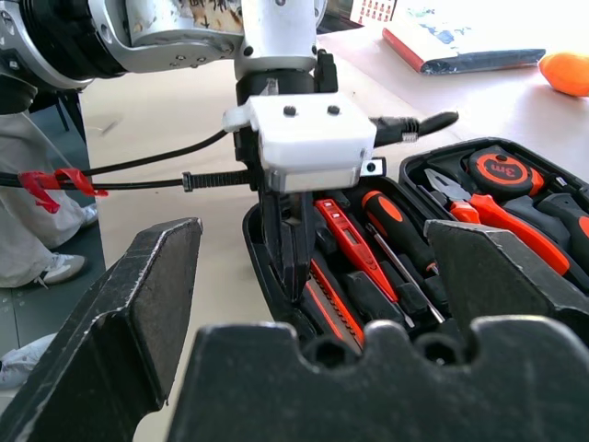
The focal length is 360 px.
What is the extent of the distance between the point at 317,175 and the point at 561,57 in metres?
0.443

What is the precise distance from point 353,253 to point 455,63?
359 millimetres

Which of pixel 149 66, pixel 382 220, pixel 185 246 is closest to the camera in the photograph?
pixel 185 246

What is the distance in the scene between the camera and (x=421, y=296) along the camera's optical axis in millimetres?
235

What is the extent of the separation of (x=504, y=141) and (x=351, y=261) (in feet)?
0.676

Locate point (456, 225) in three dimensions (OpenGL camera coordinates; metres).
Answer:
(0.041, -0.001, -0.090)

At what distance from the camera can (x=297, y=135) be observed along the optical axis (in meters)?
0.137

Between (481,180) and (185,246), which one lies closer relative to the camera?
(185,246)

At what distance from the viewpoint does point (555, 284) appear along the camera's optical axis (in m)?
0.063

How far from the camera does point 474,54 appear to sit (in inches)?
18.68

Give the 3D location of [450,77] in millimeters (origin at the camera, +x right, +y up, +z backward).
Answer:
(211, 189, -480)

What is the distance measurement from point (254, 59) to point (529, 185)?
25.3cm

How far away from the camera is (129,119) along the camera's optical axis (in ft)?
1.461

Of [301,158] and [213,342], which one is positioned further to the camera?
[301,158]

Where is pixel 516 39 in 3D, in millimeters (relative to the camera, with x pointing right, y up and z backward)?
(318, 256, -510)

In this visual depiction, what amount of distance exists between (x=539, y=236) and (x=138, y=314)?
28.0 cm

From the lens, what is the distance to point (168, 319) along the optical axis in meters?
0.074

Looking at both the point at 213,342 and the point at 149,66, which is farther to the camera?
the point at 149,66

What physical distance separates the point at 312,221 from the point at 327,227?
2.33 inches

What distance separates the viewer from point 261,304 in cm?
26.0

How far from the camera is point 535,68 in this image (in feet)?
1.646

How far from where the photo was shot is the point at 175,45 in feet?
0.615

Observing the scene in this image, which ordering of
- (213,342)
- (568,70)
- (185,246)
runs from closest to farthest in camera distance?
1. (213,342)
2. (185,246)
3. (568,70)
